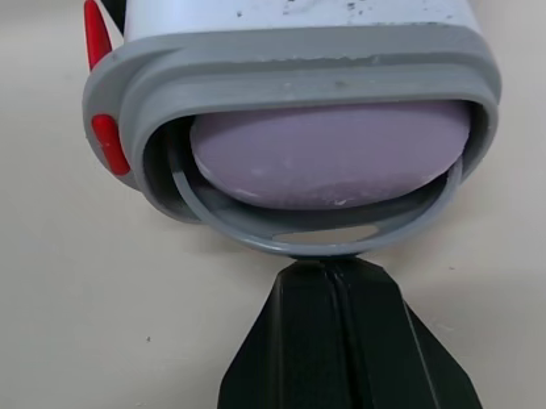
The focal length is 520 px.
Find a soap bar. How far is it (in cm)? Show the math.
Position in the image: (326, 154)
Edges: (198, 166), (463, 149)
Size in the image = sqrt((463 - 198)^2 + (166 - 149)^2) = 266 px
Actual size ≈ 4.2 cm
Distance = focal length * actual size / size in the image = 520 * 4.2 / 266 = 8.2 cm
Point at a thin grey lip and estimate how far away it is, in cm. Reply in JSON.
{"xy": [313, 228], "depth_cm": 8.6}
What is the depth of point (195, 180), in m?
0.088
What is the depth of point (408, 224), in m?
0.085
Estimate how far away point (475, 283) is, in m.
0.118
